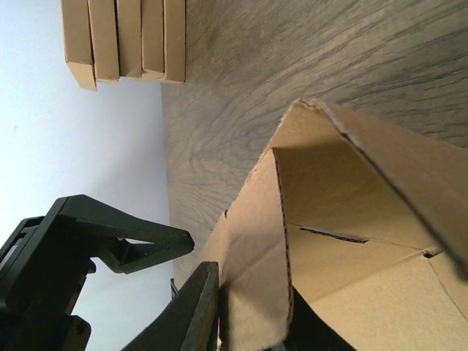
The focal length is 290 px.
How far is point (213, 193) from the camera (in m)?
0.372
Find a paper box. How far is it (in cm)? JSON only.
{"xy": [106, 61], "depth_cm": 39.7}
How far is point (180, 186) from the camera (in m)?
0.535
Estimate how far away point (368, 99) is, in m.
0.145
